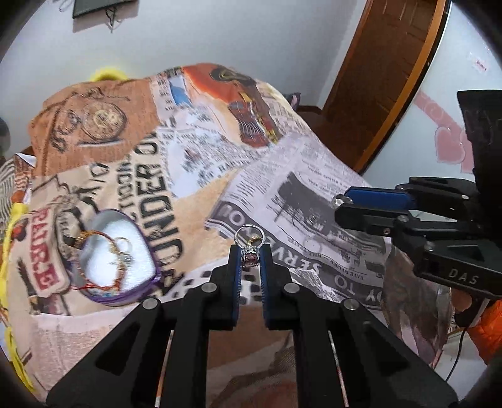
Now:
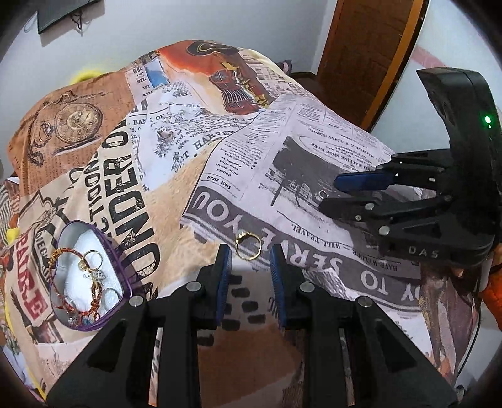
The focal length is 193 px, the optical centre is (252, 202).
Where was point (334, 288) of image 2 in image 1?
[314, 283]
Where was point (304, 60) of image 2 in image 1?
[312, 95]
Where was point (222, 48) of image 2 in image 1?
[242, 78]
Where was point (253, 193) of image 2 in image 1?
[262, 211]
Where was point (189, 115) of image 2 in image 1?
[211, 140]
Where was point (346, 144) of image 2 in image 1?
[336, 183]
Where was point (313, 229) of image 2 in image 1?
[302, 242]
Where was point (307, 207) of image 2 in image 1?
[299, 226]
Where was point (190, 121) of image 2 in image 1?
[212, 145]
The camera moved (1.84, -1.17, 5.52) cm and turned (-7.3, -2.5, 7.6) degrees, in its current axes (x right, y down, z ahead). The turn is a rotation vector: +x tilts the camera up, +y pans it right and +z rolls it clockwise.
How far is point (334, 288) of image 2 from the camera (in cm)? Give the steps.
Match in image 1: (314, 283)
Lens distortion: too large to triangulate
Estimated depth ≈ 11.0 cm
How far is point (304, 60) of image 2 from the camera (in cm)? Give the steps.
Match in image 1: (312, 95)
Lens distortion: too large to triangulate
Estimated depth ≈ 155.5 cm
